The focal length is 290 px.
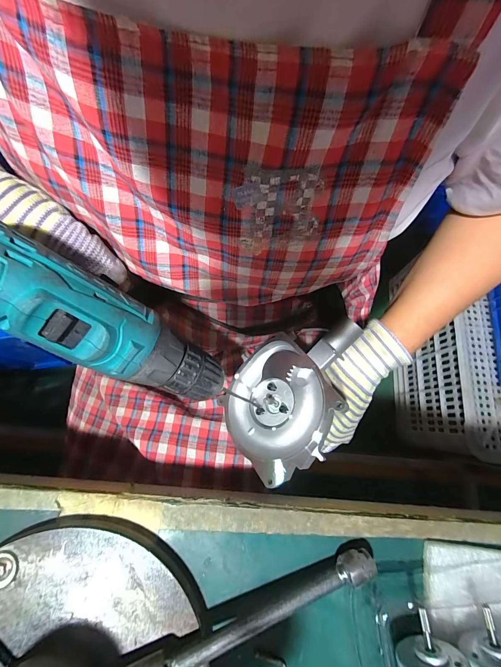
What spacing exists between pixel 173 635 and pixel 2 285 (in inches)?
9.26

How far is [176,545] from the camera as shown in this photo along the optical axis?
8.54 inches

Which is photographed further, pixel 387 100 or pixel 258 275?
pixel 258 275

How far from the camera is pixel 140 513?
0.725 ft

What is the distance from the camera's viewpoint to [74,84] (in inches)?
4.96

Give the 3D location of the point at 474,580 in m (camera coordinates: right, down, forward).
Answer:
(0.165, 0.182, 0.216)

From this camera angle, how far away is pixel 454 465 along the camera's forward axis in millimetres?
762

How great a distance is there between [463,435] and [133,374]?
0.751m

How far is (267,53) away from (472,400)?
0.774 metres

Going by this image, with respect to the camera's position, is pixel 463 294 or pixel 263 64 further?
pixel 463 294

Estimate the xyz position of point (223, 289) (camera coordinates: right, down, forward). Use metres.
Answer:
(-0.022, -0.035, 0.233)

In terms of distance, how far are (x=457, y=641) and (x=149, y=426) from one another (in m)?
0.292

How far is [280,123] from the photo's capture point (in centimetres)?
12.8

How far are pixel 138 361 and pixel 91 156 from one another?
0.388ft

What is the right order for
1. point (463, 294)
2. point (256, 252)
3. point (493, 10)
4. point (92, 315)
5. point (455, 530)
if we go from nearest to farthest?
point (493, 10)
point (92, 315)
point (256, 252)
point (455, 530)
point (463, 294)

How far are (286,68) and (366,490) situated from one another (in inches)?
45.08

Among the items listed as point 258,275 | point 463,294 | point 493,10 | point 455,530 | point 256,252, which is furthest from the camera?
point 463,294

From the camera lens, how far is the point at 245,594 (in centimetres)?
21.2

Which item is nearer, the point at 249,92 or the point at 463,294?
the point at 249,92

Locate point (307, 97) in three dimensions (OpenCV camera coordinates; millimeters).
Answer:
(23, -96, 120)

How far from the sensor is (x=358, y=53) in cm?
10.9

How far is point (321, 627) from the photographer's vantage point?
0.691 ft

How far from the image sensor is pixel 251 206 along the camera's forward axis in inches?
6.15
